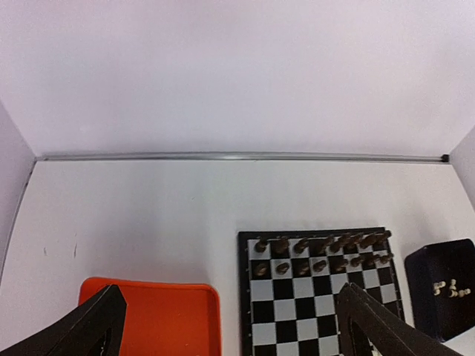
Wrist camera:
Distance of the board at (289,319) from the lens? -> 12.3 inches
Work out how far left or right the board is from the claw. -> 3.3 inches to the right
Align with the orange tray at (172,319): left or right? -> left
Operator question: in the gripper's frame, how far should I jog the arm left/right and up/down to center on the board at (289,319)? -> 3.3 inches to the right / 9.1 inches down
